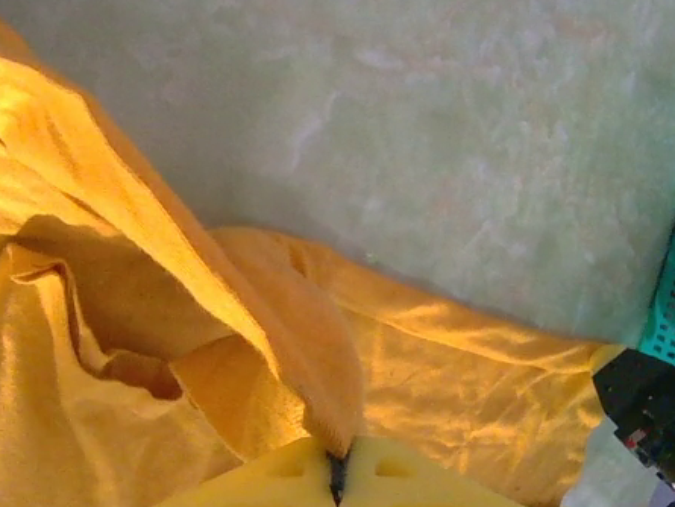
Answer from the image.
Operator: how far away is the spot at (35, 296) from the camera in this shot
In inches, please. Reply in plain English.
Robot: The image puts the spot at (35, 296) at a depth of 7.7 in.
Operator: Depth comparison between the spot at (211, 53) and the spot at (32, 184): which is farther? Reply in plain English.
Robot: Between the spot at (211, 53) and the spot at (32, 184), the one lying at greater depth is the spot at (211, 53).
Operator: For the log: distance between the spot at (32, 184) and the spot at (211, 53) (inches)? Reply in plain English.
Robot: The straight-line distance between the spot at (32, 184) and the spot at (211, 53) is 3.2 in.
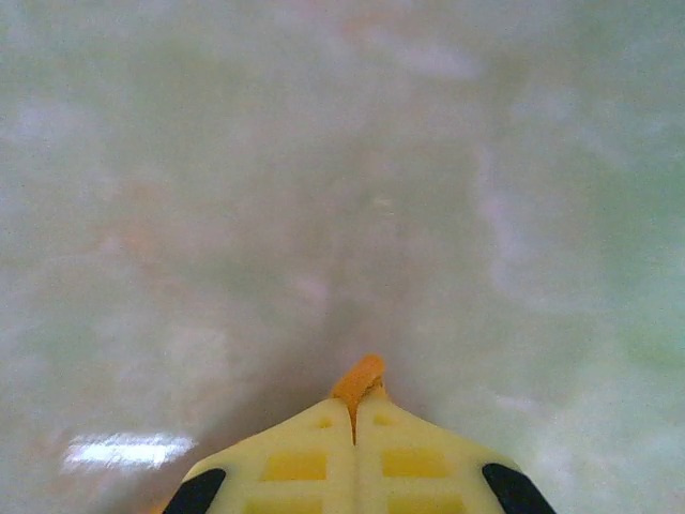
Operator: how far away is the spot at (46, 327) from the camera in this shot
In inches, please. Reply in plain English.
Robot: The image puts the spot at (46, 327) at a depth of 4.4 in.
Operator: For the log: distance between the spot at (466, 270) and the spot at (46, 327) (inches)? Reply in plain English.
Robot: The straight-line distance between the spot at (466, 270) and the spot at (46, 327) is 4.6 in.
